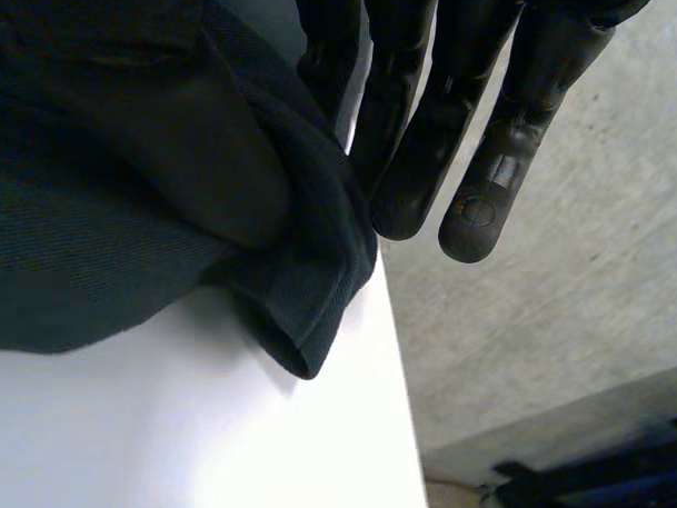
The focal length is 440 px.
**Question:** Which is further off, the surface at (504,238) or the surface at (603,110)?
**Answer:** surface at (504,238)

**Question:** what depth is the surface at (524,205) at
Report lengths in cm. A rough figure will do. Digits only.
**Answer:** 65

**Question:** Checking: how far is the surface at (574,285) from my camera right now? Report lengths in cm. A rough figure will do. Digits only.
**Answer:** 76

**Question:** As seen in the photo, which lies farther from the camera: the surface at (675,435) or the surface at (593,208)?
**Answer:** surface at (675,435)

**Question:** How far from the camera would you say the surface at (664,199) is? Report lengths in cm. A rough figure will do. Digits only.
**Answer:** 66

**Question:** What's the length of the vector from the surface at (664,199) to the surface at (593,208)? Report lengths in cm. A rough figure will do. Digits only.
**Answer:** 11

